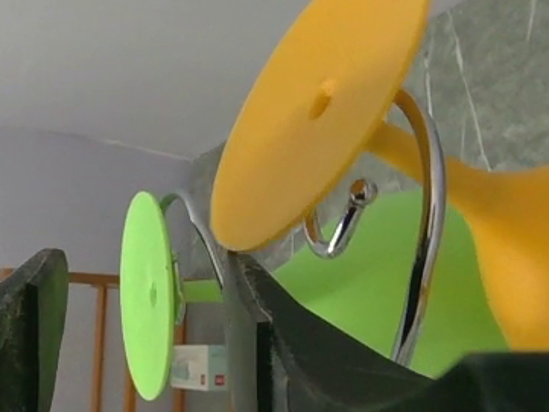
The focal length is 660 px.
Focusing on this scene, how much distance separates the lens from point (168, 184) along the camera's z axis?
1.035 m

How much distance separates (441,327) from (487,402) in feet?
0.780

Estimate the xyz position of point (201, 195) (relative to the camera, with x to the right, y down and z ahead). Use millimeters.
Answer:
(-113, -17, 993)

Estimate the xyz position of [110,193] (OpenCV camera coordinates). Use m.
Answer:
(-0.252, -0.019, 0.982)

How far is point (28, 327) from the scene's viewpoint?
10.6 cm

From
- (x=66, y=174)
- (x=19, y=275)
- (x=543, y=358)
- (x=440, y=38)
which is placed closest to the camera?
(x=543, y=358)

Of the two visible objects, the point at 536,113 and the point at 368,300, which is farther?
the point at 536,113

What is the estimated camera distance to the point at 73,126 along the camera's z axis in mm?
919

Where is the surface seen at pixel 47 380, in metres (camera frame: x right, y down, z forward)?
(-0.044, 0.034, 0.124)

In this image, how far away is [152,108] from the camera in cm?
84.8

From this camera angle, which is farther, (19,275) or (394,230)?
(394,230)

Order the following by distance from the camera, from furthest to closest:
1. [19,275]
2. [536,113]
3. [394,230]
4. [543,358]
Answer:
[536,113], [394,230], [19,275], [543,358]

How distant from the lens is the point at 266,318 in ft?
0.322

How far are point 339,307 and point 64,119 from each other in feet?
2.362

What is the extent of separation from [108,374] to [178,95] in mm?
374

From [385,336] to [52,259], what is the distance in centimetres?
14.5

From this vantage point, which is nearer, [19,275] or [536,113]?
[19,275]

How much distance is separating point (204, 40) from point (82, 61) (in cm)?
14.6

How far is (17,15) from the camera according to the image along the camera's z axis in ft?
1.955

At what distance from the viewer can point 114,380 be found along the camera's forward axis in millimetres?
852

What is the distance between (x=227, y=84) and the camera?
30.44 inches

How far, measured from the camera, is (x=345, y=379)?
0.251 ft

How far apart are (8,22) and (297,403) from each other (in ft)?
2.070
